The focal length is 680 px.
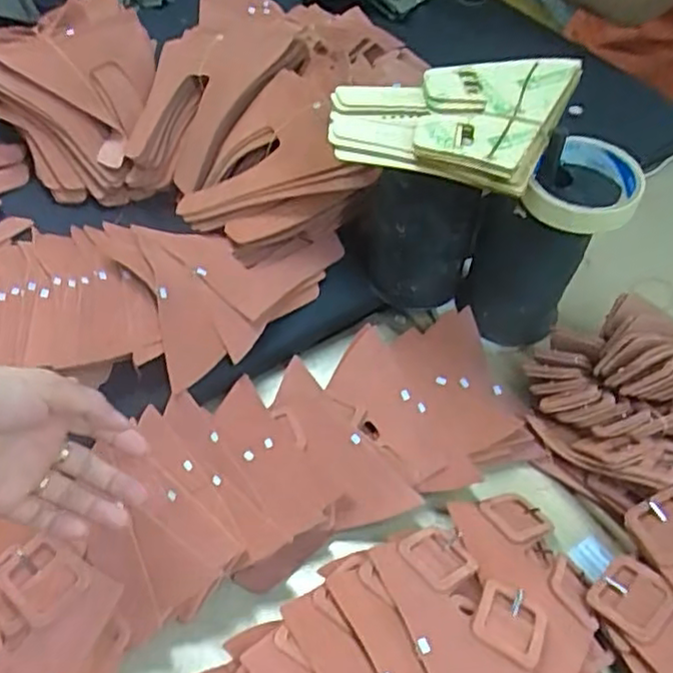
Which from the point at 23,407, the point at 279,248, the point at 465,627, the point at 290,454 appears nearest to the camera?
the point at 23,407

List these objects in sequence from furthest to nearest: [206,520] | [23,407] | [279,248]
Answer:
[279,248] → [206,520] → [23,407]

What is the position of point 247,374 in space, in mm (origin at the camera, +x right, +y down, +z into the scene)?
(-79, 33, 608)

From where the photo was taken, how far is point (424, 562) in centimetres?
48.2

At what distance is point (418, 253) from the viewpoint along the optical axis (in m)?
0.60

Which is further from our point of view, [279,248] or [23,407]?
[279,248]

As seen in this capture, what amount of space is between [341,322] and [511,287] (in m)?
0.17

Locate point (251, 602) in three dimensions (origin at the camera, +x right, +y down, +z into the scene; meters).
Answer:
(-0.065, 0.203, 0.522)

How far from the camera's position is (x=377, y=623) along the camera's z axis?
17.65 inches

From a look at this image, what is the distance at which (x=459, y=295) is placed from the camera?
66.1 cm

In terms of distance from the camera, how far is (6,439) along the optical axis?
38.1 cm

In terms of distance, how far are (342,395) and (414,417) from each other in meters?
0.07

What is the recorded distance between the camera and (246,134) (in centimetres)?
69.1

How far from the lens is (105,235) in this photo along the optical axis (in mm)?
643

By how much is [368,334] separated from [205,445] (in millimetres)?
179

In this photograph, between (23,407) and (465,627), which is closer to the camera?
(23,407)

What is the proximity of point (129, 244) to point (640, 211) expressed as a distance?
549mm

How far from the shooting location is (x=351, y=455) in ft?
1.83

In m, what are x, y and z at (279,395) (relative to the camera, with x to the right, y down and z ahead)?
(-0.050, 0.052, 0.609)

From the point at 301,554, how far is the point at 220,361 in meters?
0.18

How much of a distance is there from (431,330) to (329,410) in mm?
128

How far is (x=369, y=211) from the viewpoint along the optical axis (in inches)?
25.97

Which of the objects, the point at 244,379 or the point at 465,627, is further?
the point at 244,379
